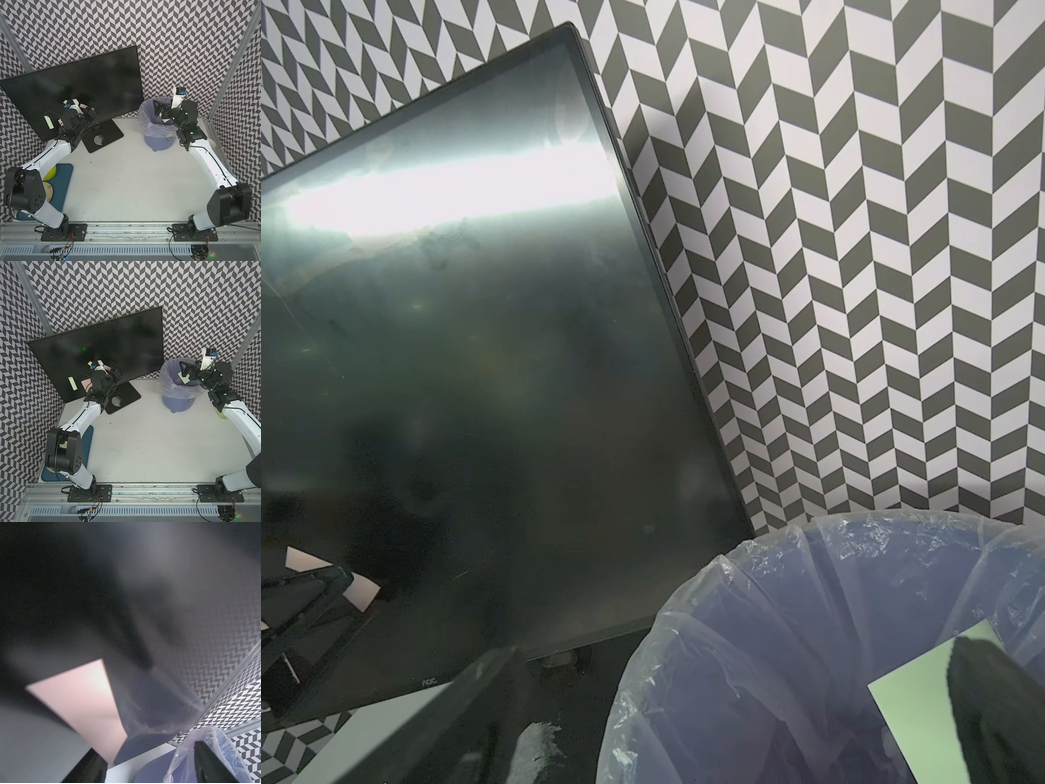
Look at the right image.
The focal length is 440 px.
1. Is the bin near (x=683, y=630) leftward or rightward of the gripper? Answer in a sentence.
Horizontally, the bin near (x=683, y=630) is offset from the gripper to the left.
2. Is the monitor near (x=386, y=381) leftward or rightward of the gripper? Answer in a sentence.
Horizontally, the monitor near (x=386, y=381) is offset from the gripper to the left.
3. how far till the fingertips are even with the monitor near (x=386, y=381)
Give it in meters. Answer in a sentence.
The approach-axis offset between the TCP and the monitor near (x=386, y=381) is 0.195 m.
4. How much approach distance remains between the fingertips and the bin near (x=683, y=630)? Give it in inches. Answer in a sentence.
In the pointing direction, the distance still to close between the jaws and the bin near (x=683, y=630) is 4.0 in.
